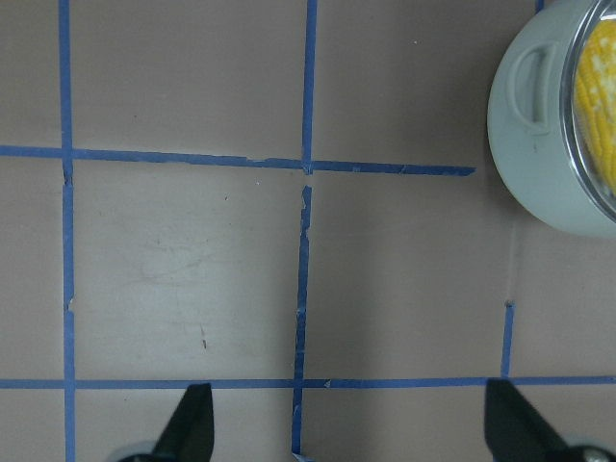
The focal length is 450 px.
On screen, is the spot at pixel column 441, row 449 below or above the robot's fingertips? below
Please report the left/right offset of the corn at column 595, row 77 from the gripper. 9.4 inches to the right
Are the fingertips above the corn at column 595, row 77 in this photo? no
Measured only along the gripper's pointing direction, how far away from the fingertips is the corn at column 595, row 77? about 10.1 inches
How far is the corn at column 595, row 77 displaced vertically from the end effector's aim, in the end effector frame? 6.6 inches up
